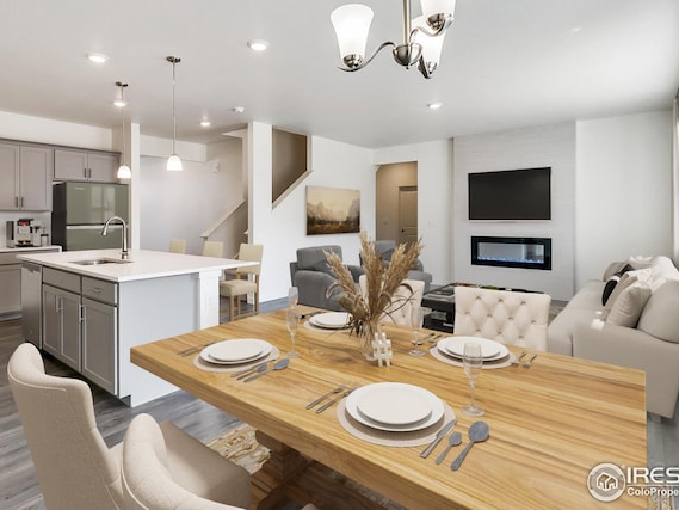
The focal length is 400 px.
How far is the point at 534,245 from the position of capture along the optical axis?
611 centimetres

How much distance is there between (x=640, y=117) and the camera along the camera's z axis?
208 inches

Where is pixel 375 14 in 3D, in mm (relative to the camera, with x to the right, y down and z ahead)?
(252, -1681, 2772)

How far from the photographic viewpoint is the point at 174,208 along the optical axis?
790 cm

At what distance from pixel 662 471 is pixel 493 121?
16.0 ft

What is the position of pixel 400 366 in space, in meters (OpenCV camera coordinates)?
(0.21, 0.38, 1.37)

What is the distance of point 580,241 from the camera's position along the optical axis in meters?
5.82

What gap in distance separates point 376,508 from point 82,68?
4.34 metres

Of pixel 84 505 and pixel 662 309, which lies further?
pixel 662 309

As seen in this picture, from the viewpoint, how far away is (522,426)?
95 cm

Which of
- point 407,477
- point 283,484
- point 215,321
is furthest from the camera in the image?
point 215,321

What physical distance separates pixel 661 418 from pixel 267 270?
501 cm

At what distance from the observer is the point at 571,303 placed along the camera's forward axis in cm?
374

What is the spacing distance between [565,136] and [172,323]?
578 cm

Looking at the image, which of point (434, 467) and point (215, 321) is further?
point (215, 321)

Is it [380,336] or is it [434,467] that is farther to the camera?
[380,336]

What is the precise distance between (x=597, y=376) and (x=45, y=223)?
6.67 metres

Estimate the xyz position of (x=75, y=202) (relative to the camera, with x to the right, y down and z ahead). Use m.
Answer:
(-3.45, -0.69, 5.31)

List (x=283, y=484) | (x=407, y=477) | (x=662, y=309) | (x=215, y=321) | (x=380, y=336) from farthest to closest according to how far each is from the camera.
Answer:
(x=215, y=321)
(x=662, y=309)
(x=283, y=484)
(x=380, y=336)
(x=407, y=477)

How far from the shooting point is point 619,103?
482cm

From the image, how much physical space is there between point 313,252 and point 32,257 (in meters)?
2.81

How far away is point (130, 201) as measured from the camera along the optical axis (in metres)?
5.94

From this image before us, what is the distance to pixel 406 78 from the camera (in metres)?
3.97
